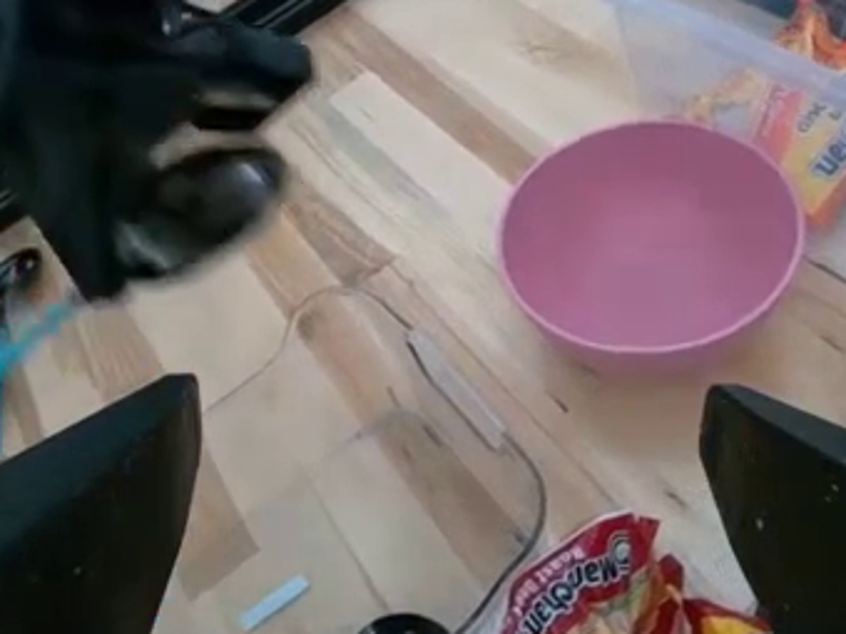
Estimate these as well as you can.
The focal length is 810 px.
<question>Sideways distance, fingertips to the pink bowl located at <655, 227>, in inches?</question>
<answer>right: 5.8 in</answer>
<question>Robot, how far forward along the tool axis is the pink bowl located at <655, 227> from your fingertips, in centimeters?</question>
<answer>35.5 cm</answer>
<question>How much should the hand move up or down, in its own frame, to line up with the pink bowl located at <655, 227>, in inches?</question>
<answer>down: 3.2 in</answer>
